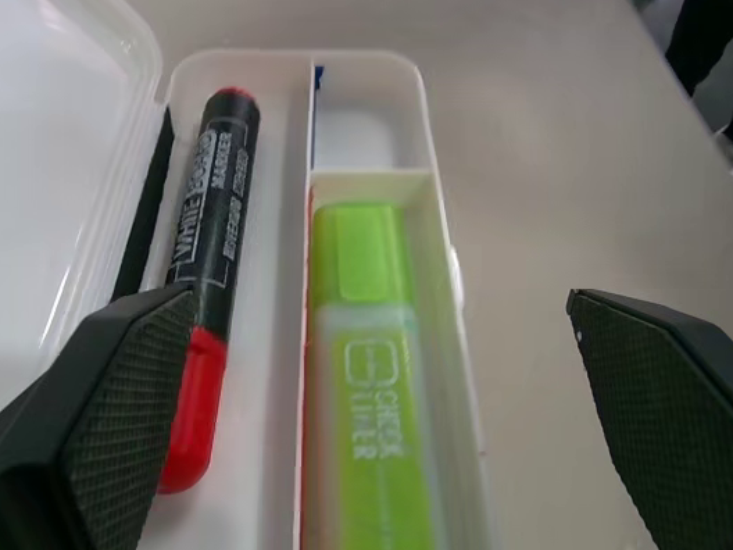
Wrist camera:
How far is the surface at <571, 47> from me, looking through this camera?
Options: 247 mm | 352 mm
247 mm
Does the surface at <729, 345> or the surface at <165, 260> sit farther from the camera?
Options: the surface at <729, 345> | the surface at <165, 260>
the surface at <165, 260>
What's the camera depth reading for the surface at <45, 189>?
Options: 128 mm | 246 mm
128 mm
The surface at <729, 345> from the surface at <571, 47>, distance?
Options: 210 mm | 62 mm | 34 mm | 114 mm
210 mm
